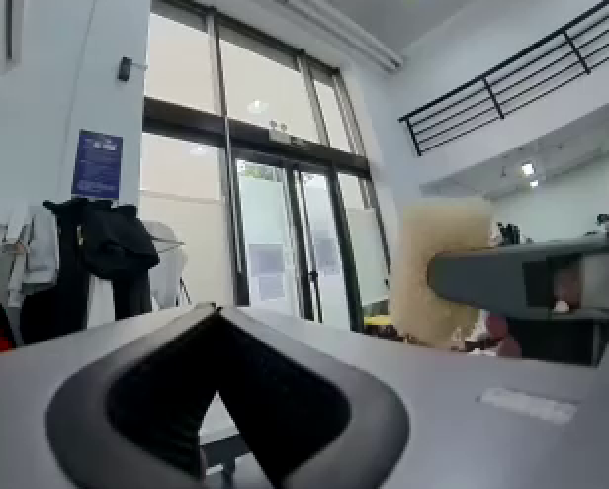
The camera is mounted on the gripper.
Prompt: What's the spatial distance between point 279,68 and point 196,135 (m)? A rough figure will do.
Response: 2.1 m.

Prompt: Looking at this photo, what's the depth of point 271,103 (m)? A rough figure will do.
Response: 3.5 m.

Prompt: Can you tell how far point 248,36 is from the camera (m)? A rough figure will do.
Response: 3.5 m.

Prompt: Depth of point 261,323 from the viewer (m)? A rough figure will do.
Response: 0.1 m.

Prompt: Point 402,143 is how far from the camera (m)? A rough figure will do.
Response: 5.4 m.

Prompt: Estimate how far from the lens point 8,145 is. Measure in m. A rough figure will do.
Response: 1.1 m.

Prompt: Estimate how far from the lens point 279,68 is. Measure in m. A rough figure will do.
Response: 3.8 m.

